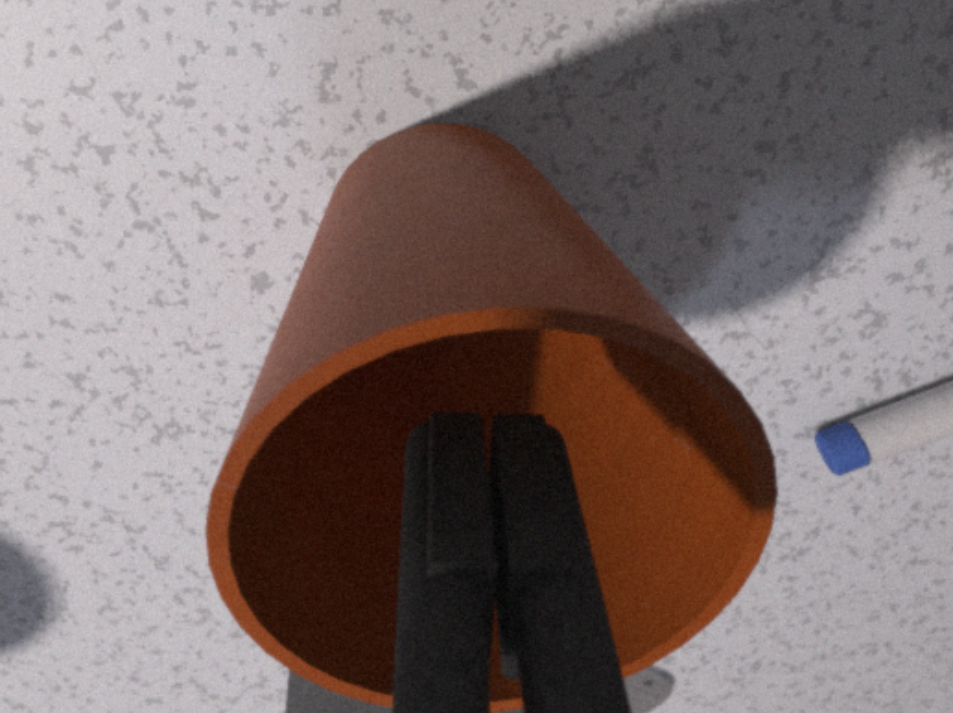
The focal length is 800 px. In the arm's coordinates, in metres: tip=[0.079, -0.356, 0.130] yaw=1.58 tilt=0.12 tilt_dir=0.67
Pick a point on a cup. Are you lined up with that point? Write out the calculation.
Cup: pixel (340, 455)
Spot straight below the gripper: (443, 238)
Offset right in the image ≈ -0.024 m
Offset up in the image ≈ -0.022 m
Image right, in the arm's axes = (cos(yaw), sin(yaw)) = (cos(1.58), sin(1.58)) = (-0.009, 1.000)
Image up, in the arm's axes = (-sin(yaw), cos(yaw)) = (-1.000, -0.009)
Move = offset right × image right + offset up × image up = -0.024 × (-0.009, 1.000) + (-0.022) × (-1.000, -0.009) = (0.022, -0.024) m
Goal = tip + move = (0.079, -0.356) + (0.022, -0.024) = (0.101, -0.380) m
Distance to move = √(0.022² + (-0.024)²) = 0.033 m
Lined up (within 0.02 m)? 0.033 ≥ 0.02, so no
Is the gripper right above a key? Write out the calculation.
Key: pixel (647, 689)
Spot straight below the gripper: (443, 238)
Offset right in the image ≈ 0.082 m
Offset up in the image ≈ -0.194 m
Image right, in the arm's axes = (cos(yaw), sin(yaw)) = (cos(1.58), sin(1.58)) = (-0.009, 1.000)
Image up, in the arm's axes = (-sin(yaw), cos(yaw)) = (-1.000, -0.009)
Move = offset right × image right + offset up × image up = 0.082 × (-0.009, 1.000) + (-0.194) × (-1.000, -0.009) = (0.193, 0.084) m
Goal = tip + move = (0.079, -0.356) + (0.193, 0.084) = (0.272, -0.272) m
Distance to move = √(0.193² + 0.084²) = 0.210 m
Lined up (within 0.02 m)? 0.210 ≥ 0.02, so no
